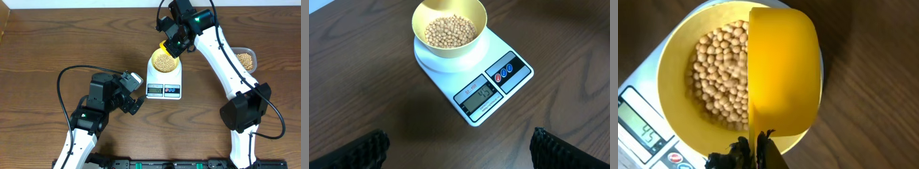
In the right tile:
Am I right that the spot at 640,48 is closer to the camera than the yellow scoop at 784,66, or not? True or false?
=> False.
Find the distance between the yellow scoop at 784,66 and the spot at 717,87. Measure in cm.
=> About 11.7cm.
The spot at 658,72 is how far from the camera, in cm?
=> About 17.9cm.
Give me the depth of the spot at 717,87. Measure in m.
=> About 0.215m.
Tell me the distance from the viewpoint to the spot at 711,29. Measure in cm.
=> About 20.4cm.
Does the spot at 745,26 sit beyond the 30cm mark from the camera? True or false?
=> False.
